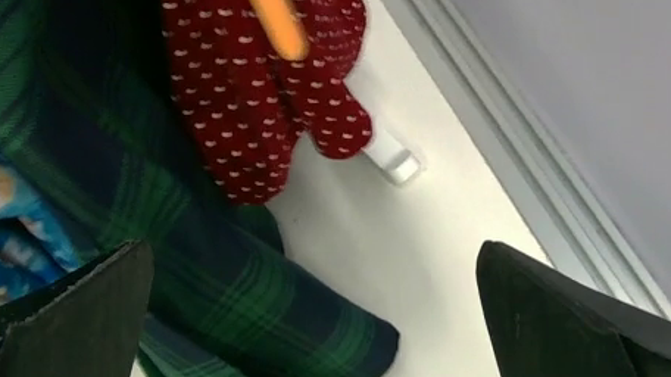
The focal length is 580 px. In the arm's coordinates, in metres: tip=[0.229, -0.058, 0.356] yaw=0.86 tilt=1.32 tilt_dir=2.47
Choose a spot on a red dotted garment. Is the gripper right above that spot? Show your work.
Red dotted garment: at (246, 100)
Going straight down, the gripper lands at: (373, 368)
Error right in the image: about -0.039 m
Error up in the image: about 0.093 m
Image right, in the arm's axes = (cos(yaw), sin(yaw)) = (cos(0.86), sin(0.86)) = (0.652, 0.758)
Image up, in the arm's axes = (-sin(yaw), cos(yaw)) = (-0.758, 0.652)
Move = error right * image right + error up * image up = -0.039 * (0.652, 0.758) + 0.093 * (-0.758, 0.652) = (-0.096, 0.031) m
Target = tip + move = (0.229, -0.058) + (-0.096, 0.031) = (0.133, -0.027) m
Length of the move = sqrt((-0.096)^2 + 0.031^2) = 0.101 m
Lined up (within 0.02 m)? 0.101 >= 0.02, so no
